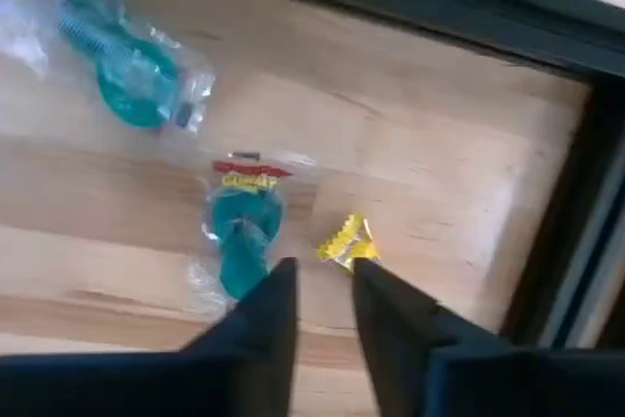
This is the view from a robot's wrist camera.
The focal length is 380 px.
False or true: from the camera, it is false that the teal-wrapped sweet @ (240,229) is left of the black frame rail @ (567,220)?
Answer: false
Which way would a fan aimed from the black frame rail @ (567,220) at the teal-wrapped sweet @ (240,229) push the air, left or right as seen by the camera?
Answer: left
